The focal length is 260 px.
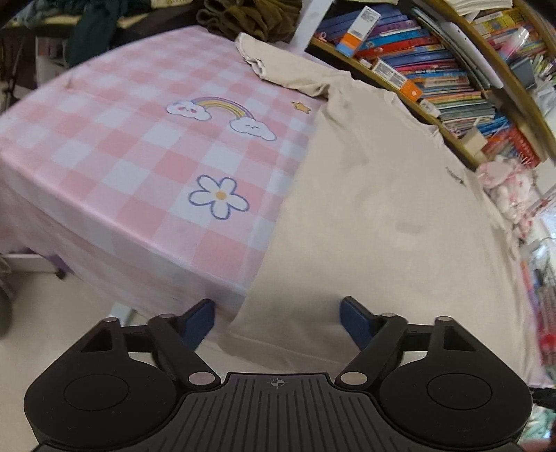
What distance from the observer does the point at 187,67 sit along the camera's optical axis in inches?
9.41

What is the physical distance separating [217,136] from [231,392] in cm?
18.6

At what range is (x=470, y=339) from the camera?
7.1 centimetres

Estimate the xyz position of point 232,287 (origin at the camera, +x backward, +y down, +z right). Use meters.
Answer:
(-0.135, 0.024, -0.024)

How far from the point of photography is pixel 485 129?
1.797 ft

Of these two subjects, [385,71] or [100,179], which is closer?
[100,179]

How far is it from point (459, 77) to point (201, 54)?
2.208 feet

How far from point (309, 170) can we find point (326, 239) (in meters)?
0.066

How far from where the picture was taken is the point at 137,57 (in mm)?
218

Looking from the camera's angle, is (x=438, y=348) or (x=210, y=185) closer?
(x=438, y=348)

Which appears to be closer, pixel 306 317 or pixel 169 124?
pixel 306 317

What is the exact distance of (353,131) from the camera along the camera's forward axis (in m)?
0.293

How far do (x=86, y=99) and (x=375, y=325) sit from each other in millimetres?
269

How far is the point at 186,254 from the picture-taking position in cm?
13.2

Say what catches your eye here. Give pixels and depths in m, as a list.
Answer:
- cream T-shirt [382,209]: 0.226 m
- bookshelf [434,70]: 0.479 m
- white flower [219,196]: 0.161 m
- pink-and-white checked cloth [115,146]: 0.146 m

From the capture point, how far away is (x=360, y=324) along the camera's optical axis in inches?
4.59

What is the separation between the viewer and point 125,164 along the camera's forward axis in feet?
0.468

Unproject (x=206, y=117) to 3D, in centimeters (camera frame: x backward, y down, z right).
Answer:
(-20.0, -10.5, -6.1)
